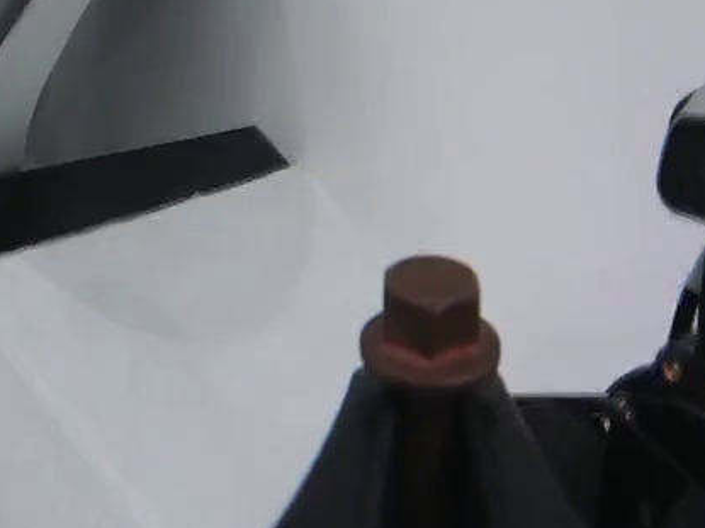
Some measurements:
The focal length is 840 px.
Where along the depth axis is the rusty bolt at pixel column 430, row 320, counting from the camera? Use a full sentence.
Answer: In camera coordinates, the rusty bolt at pixel column 430, row 320 has a depth of 10.3 cm.
nearer the camera? the spot at column 588, row 34 or the spot at column 420, row 340
Use a full sentence.
Answer: When the spot at column 588, row 34 and the spot at column 420, row 340 are compared by distance to the camera, the closer is the spot at column 420, row 340.
camera to the spot at column 539, row 257 distance pls
Use a full sentence.
Answer: The spot at column 539, row 257 sits 53.0 cm from the camera.
For this photo, is the spot at column 355, row 46 or the spot at column 109, row 506 closer to the camera? Use a full sentence.
Answer: Between the spot at column 355, row 46 and the spot at column 109, row 506, the one that comes first in depth is the spot at column 109, row 506.
For this image, determine the depth of the spot at column 566, row 175. Use a full sentence.
Answer: Measured from the camera, the spot at column 566, row 175 is 50.5 cm away.
